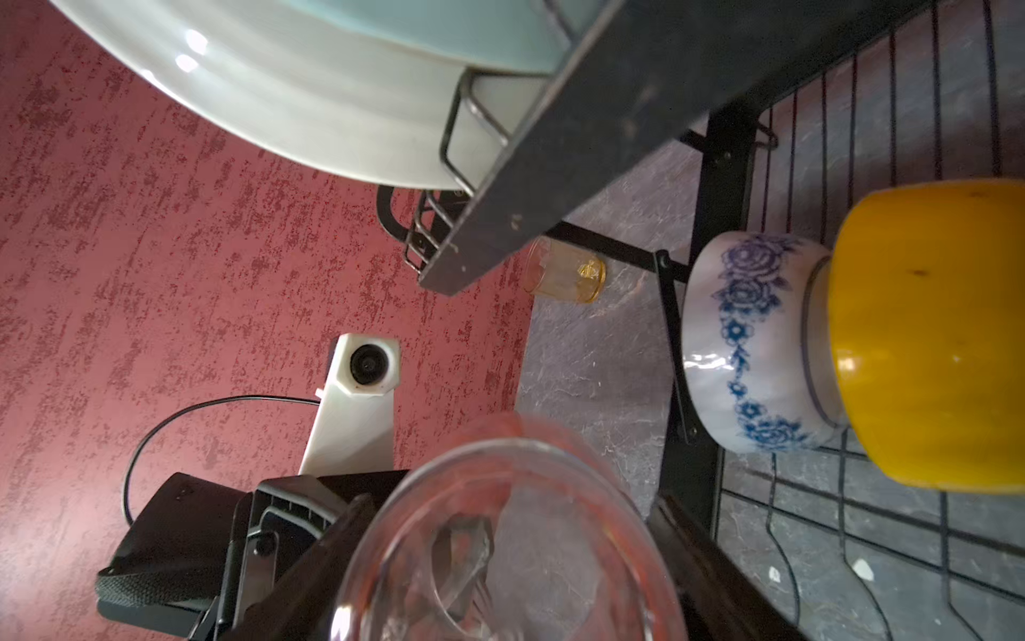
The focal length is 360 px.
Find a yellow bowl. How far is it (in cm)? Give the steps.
Position in the image: (927, 276)
Edge pixels: (926, 184), (926, 486)
Size in the image = 486 - 184 = 302 px
Real size ~ 9.7 cm
Distance from the camera = focal length * real size / size in the image = 360 * 9.7 / 302 = 11.6 cm
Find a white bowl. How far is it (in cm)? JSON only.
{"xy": [759, 375], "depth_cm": 15.7}
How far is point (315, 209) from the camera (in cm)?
63.7
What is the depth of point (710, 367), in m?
0.168
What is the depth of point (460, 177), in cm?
8.7
